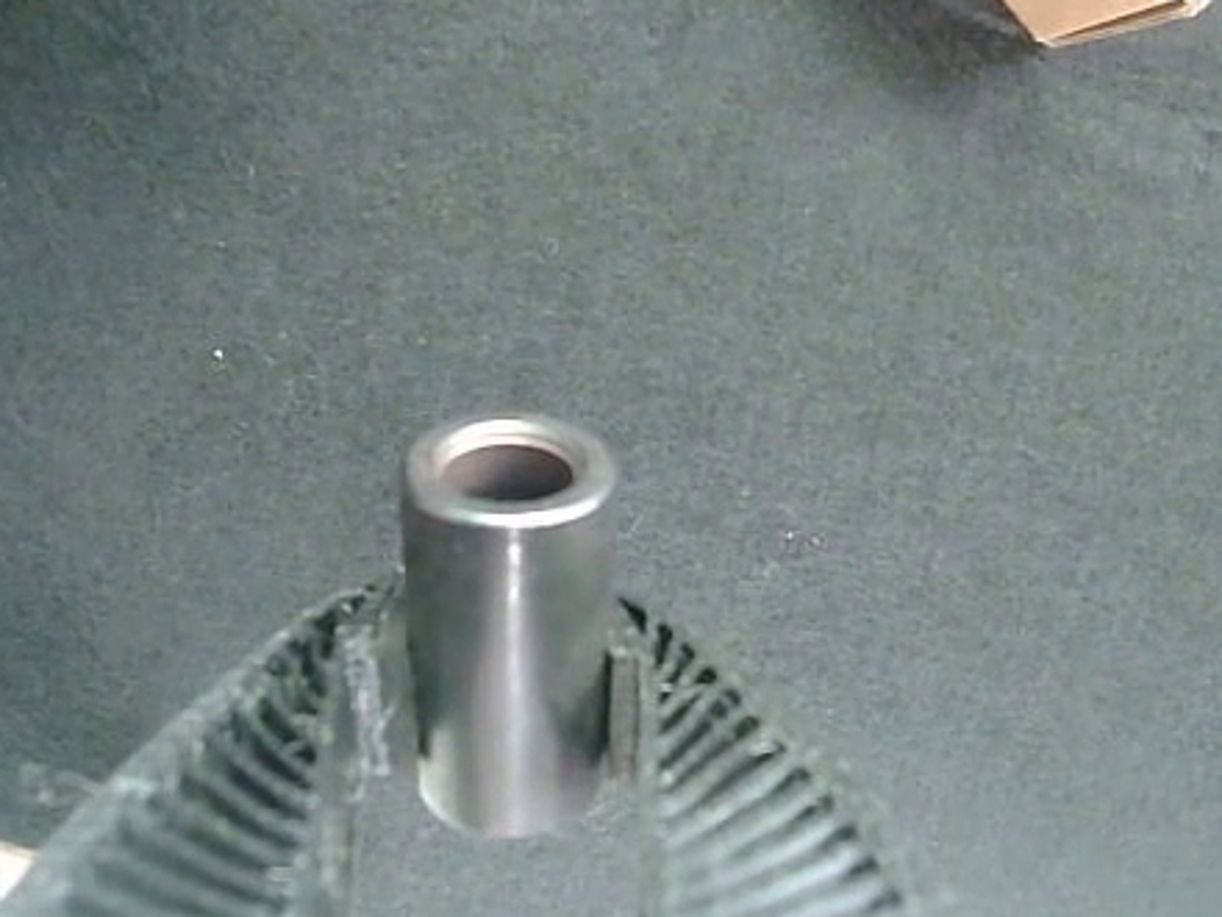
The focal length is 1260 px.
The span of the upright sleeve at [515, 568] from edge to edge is 2 centimeters.
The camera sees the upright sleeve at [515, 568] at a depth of 11 centimeters.
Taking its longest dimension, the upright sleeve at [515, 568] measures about 4 centimeters.
